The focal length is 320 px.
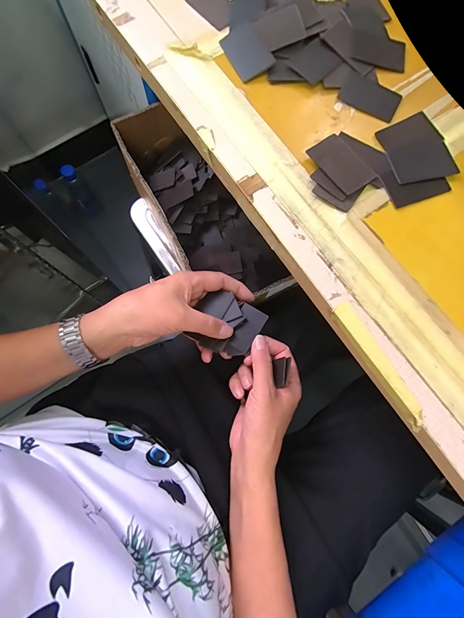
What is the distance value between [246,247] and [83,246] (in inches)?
30.60

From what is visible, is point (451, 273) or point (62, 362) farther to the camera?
point (62, 362)

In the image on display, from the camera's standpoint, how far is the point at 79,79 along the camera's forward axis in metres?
0.925

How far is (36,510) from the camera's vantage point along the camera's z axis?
0.187 m

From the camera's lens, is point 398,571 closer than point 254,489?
No

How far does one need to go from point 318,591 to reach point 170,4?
2.137 feet

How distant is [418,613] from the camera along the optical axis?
0.364m

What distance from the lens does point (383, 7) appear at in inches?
12.86

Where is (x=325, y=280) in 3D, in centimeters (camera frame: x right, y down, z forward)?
(7.7, -2.3, 25.9)

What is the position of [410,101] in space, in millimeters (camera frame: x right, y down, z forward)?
(169, -196, 299)

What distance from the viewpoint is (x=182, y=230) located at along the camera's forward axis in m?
0.544

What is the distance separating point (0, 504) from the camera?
17.6cm

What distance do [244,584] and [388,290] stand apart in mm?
301

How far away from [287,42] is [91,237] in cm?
96.9

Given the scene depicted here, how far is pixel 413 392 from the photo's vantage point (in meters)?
0.239

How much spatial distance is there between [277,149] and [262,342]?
20.6 cm

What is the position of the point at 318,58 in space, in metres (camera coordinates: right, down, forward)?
(0.083, -0.241, 0.304)

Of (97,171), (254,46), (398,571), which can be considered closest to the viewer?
(254,46)

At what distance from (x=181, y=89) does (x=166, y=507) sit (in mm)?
379

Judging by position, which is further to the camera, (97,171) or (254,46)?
(97,171)

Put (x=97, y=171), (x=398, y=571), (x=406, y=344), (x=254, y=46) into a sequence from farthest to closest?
1. (x=97, y=171)
2. (x=398, y=571)
3. (x=254, y=46)
4. (x=406, y=344)

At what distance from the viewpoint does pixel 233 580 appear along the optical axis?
304mm

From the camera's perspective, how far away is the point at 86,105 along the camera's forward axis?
1.005 m
